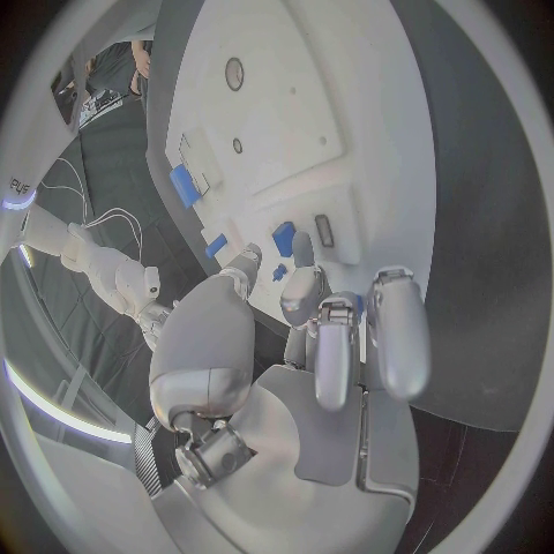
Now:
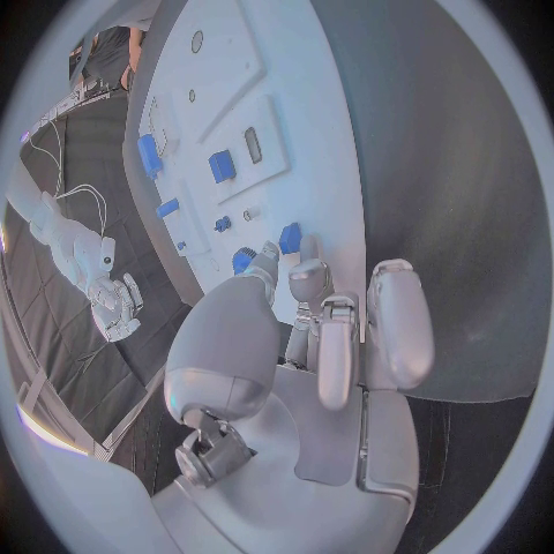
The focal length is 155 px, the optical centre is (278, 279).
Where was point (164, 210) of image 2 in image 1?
[213, 249]
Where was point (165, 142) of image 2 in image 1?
[207, 187]
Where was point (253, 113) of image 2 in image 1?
[327, 200]
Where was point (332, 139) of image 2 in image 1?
[410, 250]
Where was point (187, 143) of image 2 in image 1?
[233, 188]
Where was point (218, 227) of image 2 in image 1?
[277, 278]
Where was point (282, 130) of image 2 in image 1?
[358, 224]
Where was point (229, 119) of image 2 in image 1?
[290, 185]
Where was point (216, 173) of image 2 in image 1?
[282, 249]
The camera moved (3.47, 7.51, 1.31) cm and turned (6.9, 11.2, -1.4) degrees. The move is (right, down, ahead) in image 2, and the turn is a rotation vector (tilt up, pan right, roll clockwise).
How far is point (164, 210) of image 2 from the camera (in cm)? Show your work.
Same point in image 1: (213, 249)
Lens distortion: too large to triangulate
Depth by eye ≈ 20.0 cm
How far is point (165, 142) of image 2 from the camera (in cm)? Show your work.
Same point in image 1: (207, 187)
Lens distortion: too large to triangulate
Depth by eye ≈ 14.8 cm
